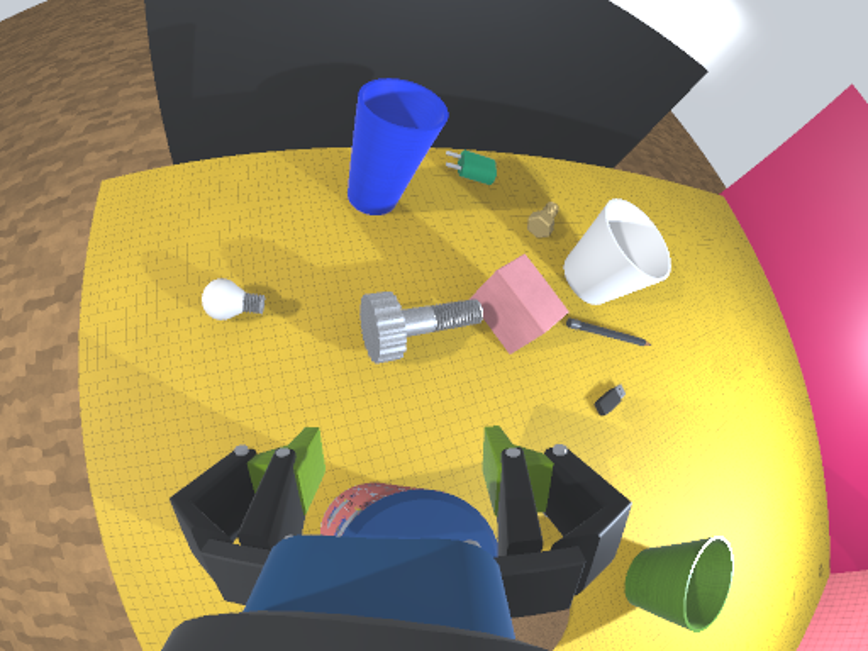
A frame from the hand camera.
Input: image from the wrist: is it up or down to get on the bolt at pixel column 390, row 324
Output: up
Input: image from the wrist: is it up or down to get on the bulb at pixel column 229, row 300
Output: up
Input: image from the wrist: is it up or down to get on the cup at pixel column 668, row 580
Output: down
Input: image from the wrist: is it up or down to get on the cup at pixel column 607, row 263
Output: up
